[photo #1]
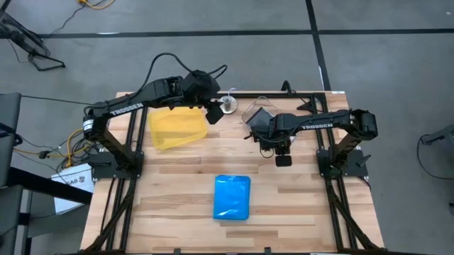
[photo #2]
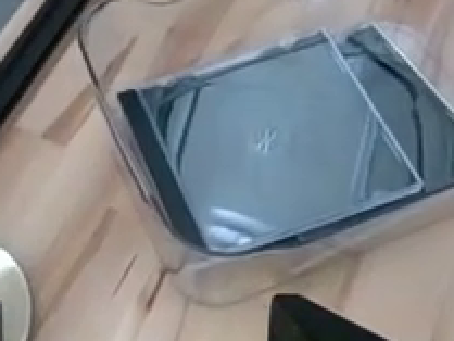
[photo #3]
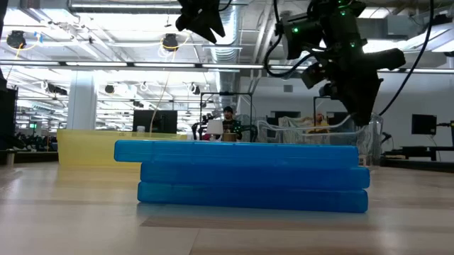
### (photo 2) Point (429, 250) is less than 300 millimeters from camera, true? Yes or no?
No

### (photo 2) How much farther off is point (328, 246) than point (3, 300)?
58 millimeters

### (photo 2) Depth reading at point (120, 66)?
499 millimeters

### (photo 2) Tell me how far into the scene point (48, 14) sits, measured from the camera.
508 millimeters

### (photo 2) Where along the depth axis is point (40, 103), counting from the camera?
478 millimeters

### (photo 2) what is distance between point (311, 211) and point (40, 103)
195 millimeters

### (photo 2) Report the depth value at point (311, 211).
451 millimeters

